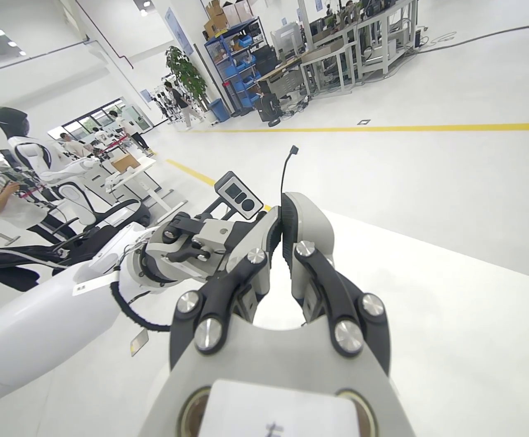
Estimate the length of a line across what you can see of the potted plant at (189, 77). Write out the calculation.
True size ≈ 54.1 cm
Opposite edges: (181, 83), (198, 71)
Apparent size = √((198 − 181)² + (83 − 71)²) = 21 px
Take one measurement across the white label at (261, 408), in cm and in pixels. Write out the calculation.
True size ≈ 3.5 cm
Opposite edges: (206, 408), (355, 408)
Apparent size = 355 − 206 = 149 px
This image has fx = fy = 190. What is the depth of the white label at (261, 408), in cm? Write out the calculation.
Depth = focal length × true size / apparent size = 190 × 3.5 / 149 = 4.5 cm
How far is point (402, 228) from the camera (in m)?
1.193
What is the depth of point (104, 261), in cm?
23.8
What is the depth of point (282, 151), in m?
2.658
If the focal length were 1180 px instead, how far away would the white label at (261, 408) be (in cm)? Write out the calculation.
Depth = focal length × true size / apparent size = 1180 × 3.5 / 149 = 27.7 cm
